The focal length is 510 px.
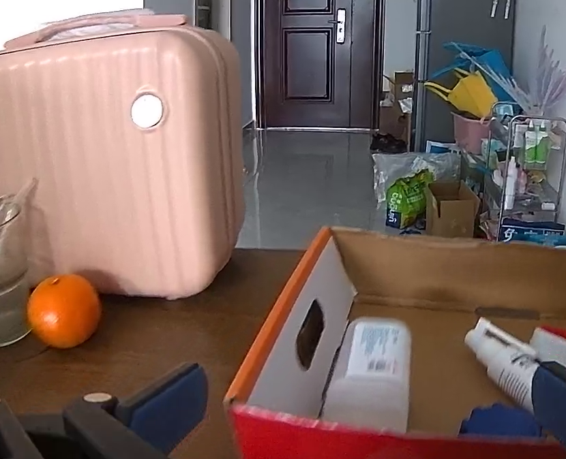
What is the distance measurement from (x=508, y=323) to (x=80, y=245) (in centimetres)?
37.9

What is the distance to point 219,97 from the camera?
1.349 ft

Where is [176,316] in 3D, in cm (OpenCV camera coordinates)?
(-9.4, 7.5, 43.7)

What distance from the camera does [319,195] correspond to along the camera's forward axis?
306.4 cm

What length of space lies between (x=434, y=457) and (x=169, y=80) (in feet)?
1.015

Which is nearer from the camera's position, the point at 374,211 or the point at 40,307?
the point at 40,307

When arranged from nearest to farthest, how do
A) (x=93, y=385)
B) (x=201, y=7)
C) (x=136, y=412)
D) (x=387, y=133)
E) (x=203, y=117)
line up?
(x=136, y=412) < (x=93, y=385) < (x=203, y=117) < (x=201, y=7) < (x=387, y=133)

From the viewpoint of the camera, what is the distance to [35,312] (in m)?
0.376

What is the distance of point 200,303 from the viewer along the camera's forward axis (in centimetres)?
45.7

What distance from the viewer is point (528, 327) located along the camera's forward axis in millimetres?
386

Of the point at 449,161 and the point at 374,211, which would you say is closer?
the point at 449,161

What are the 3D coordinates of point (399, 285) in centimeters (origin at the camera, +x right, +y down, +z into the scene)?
(9.9, 4.8, 42.6)

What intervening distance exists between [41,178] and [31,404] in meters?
0.190

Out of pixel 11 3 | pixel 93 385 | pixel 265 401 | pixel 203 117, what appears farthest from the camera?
pixel 11 3

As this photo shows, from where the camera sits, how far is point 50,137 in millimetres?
395

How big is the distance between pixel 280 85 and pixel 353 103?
69.9cm

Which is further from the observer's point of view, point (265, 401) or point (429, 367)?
point (429, 367)

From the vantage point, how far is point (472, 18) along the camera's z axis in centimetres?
257.7

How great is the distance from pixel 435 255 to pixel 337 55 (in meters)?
4.347

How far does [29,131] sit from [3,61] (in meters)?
0.069

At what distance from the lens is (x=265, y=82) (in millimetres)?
4644

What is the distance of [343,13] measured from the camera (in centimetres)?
428.4

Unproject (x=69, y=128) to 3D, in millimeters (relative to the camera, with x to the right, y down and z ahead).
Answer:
(-179, -82, 390)
